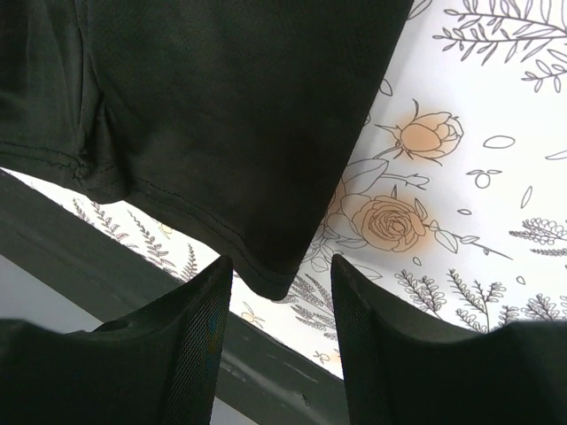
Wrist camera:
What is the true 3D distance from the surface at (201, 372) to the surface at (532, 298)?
12.4 centimeters
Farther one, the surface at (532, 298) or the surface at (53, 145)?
the surface at (53, 145)
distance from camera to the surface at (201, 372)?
9.5 centimeters
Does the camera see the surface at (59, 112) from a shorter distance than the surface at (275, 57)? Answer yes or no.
no
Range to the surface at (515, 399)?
3.5 centimeters
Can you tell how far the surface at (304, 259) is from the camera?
17.0 centimeters
